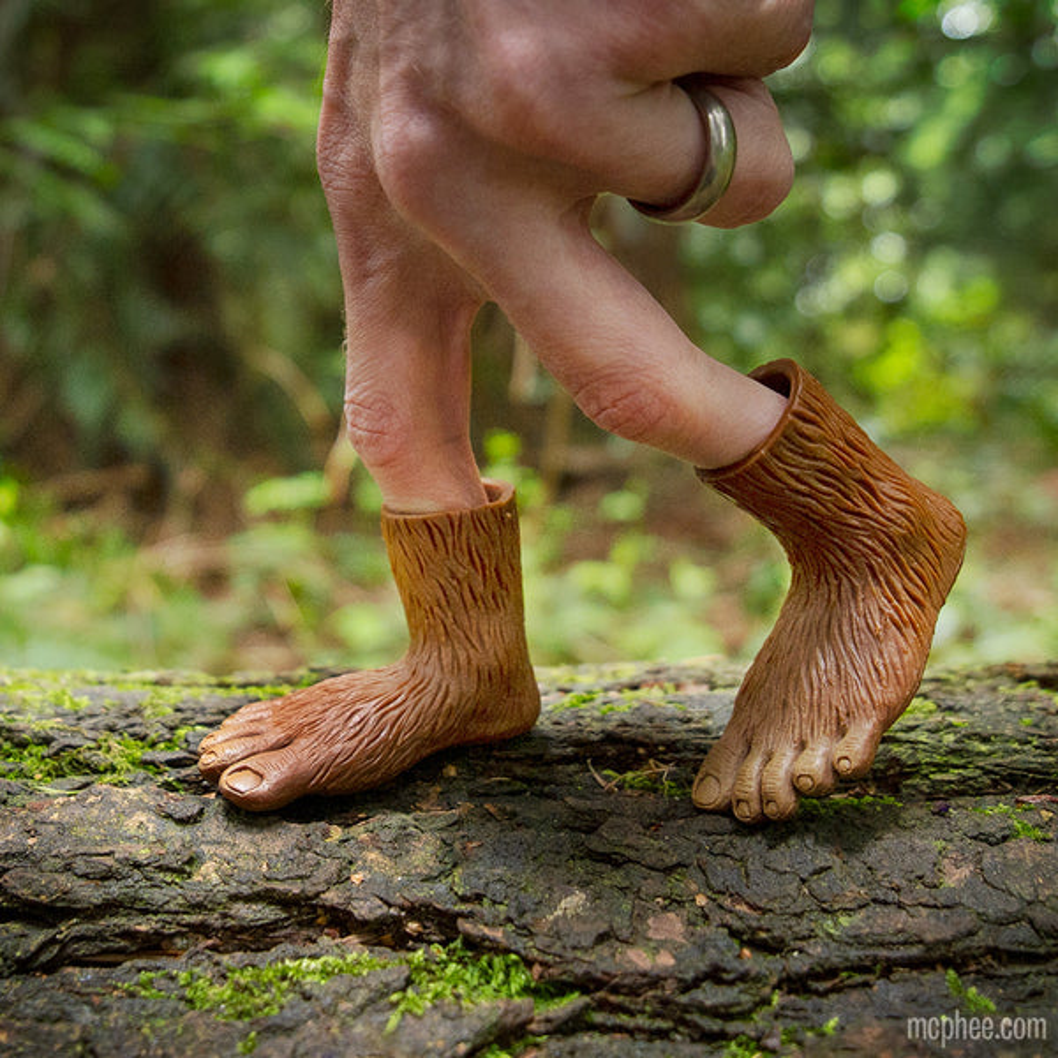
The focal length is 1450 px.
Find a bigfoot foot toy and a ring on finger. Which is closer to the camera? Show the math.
Bigfoot foot toy: pixel (827, 603), depth ≈ 24.8 cm
Ring on finger: pixel (713, 161), depth ≈ 21.8 cm
Compare the depths: 21.8 < 24.8
Closer to the camera: ring on finger
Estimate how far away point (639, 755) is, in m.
0.267
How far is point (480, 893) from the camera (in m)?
0.228
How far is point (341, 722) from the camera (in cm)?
24.8
